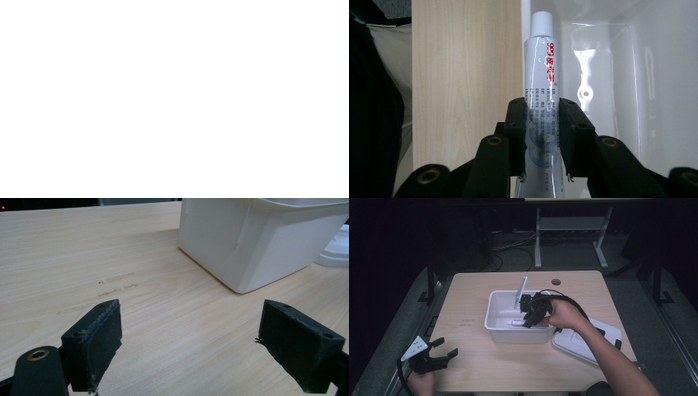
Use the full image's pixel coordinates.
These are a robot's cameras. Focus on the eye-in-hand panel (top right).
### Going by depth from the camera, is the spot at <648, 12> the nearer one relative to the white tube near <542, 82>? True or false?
False

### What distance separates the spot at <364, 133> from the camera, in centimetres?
The depth is 28.7 cm.

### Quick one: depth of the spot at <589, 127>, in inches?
Maybe 2.9 in.

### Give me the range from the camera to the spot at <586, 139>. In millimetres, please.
Approximately 73 mm.

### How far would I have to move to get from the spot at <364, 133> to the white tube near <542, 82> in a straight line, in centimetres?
The distance is about 33.4 cm.

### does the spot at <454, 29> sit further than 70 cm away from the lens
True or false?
False

